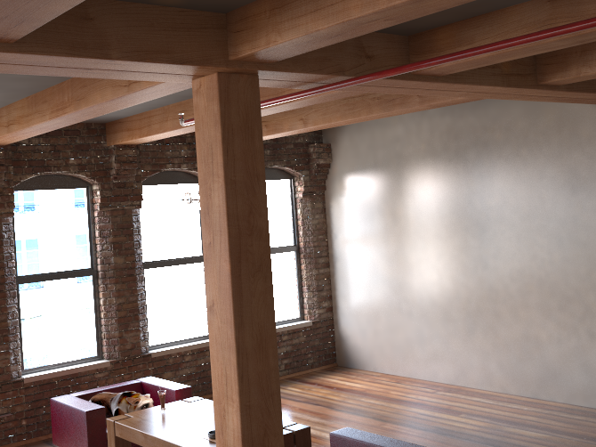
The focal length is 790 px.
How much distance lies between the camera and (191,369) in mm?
9836

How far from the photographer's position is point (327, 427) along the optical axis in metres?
8.18

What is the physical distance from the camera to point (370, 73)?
4.77 meters

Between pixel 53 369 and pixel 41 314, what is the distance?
0.62 m

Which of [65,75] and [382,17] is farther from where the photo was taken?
[65,75]

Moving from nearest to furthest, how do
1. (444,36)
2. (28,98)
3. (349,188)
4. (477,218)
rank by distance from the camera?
1. (444,36)
2. (28,98)
3. (477,218)
4. (349,188)

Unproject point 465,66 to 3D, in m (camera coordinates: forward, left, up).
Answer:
(5.11, -1.11, 1.04)

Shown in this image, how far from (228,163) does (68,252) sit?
512 cm

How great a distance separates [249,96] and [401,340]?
6.16 m

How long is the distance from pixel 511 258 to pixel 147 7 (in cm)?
575

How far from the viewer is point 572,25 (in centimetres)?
362

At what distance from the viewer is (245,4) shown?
425cm

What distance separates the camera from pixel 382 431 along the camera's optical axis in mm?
7882

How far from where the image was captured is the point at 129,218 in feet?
30.8

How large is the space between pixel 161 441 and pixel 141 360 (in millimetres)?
3205

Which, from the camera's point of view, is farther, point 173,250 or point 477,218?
point 173,250

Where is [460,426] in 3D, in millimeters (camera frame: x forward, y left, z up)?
(7784, -1601, -2000)

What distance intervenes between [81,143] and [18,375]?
2573 millimetres

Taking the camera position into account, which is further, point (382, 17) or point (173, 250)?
point (173, 250)

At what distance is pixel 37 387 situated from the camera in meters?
8.72

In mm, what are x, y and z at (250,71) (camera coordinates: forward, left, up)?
(4591, 277, 886)

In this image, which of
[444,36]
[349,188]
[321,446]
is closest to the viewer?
[444,36]

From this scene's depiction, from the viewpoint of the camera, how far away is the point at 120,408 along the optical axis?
763 cm
